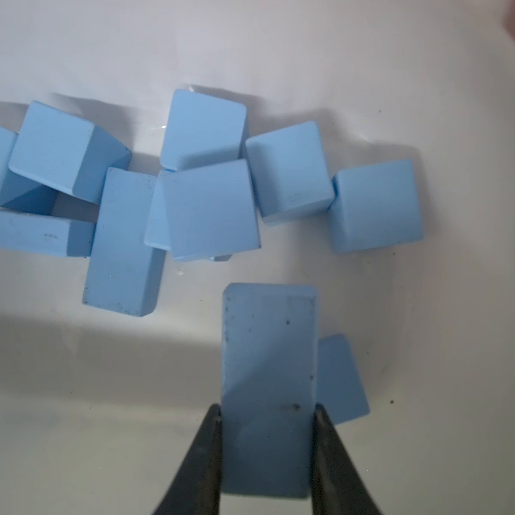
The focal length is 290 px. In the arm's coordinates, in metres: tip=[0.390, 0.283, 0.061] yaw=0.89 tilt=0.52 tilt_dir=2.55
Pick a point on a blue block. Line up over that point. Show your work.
Blue block: at (269, 313)
Where the gripper would land: (267, 420)
Gap right in the picture ≈ 0.001 m
Gap up in the picture ≈ 0.033 m
Picture right, in the arm's axes = (cos(yaw), sin(yaw)) = (cos(0.89), sin(0.89)) = (0.629, 0.777)
Picture up, in the arm's axes = (-sin(yaw), cos(yaw)) = (-0.777, 0.629)
Move = gap right · picture right + gap up · picture up = 0.001 · (0.629, 0.777) + 0.033 · (-0.777, 0.629) = (-0.025, 0.022) m
New position = tip + move = (0.390, 0.283) + (-0.025, 0.022) = (0.365, 0.305) m
Distance to move = √((-0.025)² + 0.022²) = 0.033 m
Lined up already (within 0.02 m)? 0.033 ≥ 0.02, so no
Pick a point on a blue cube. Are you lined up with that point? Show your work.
Blue cube: at (375, 217)
Where the gripper would land: (267, 420)
Gap right in the picture ≈ 0.041 m
Gap up in the picture ≈ 0.065 m
Picture right, in the arm's axes = (cos(yaw), sin(yaw)) = (cos(0.89), sin(0.89)) = (0.629, 0.777)
Picture up, in the arm's axes = (-sin(yaw), cos(yaw)) = (-0.777, 0.629)
Move = gap right · picture right + gap up · picture up = 0.041 · (0.629, 0.777) + 0.065 · (-0.777, 0.629) = (-0.025, 0.073) m
New position = tip + move = (0.390, 0.283) + (-0.025, 0.073) = (0.365, 0.356) m
Distance to move = √((-0.025)² + 0.073²) = 0.077 m
Lined up (within 0.02 m)? 0.077 ≥ 0.02, so no
